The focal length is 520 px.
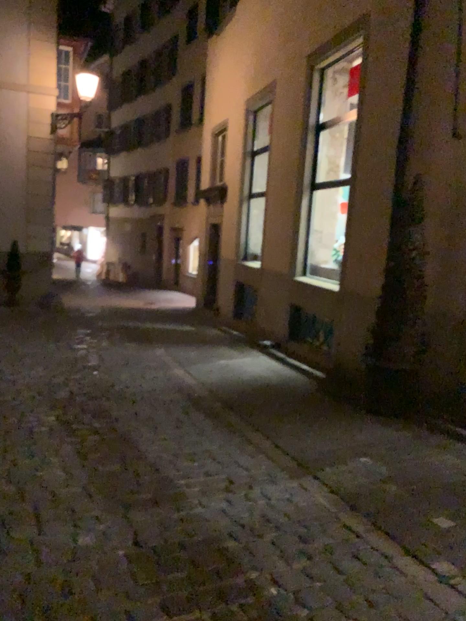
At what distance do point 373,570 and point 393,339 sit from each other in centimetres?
263

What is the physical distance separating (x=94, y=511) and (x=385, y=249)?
336cm

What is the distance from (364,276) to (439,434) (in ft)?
5.19

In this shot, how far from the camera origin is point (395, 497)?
124 inches

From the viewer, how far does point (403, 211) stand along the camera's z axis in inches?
184

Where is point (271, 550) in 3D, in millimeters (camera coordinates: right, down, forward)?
(192, 1191, 2506)

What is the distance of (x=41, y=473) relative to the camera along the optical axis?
309cm

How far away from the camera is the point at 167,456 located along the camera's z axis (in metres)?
3.58

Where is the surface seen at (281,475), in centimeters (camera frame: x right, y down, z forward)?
(33, 113, 343)

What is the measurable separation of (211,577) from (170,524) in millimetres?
479

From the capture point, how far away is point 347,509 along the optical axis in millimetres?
2992

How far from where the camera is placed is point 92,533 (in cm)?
250

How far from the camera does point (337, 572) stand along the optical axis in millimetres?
2381

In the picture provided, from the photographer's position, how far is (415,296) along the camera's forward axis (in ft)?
15.5

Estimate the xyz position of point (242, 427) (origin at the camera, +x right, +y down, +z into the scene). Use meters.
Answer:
(0.09, 1.03, 4.36)

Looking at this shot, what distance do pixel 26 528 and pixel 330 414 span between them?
2.92m

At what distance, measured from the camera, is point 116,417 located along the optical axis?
4293 mm
